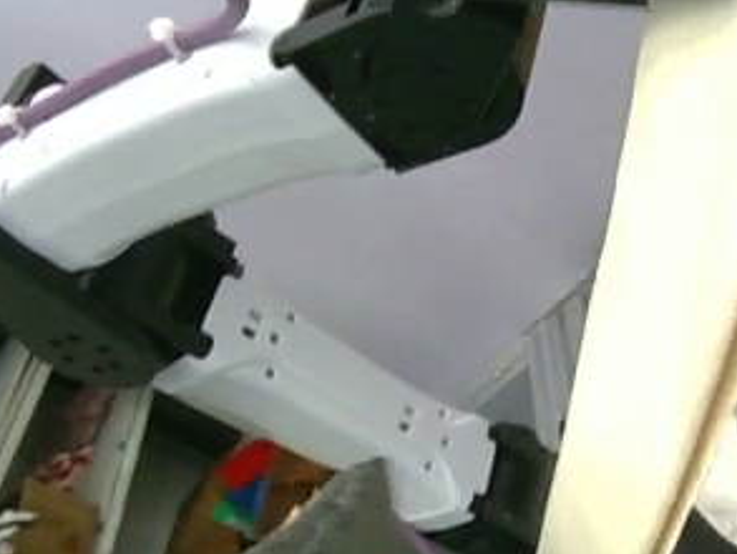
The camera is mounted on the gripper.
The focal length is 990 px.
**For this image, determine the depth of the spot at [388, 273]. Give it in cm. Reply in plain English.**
The spot at [388, 273] sits 88.6 cm from the camera.

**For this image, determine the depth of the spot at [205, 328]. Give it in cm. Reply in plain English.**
The spot at [205, 328] sits 49.7 cm from the camera.

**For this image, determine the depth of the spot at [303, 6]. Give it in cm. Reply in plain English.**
The spot at [303, 6] sits 31.8 cm from the camera.

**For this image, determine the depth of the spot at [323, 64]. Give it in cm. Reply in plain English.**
The spot at [323, 64] sits 30.6 cm from the camera.

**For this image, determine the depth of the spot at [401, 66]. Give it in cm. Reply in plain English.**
The spot at [401, 66] sits 29.0 cm from the camera.

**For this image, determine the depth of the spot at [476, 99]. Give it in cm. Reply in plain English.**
The spot at [476, 99] sits 29.1 cm from the camera.

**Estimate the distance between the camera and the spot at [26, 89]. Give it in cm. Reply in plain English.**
The picture puts the spot at [26, 89] at a depth of 45.0 cm.

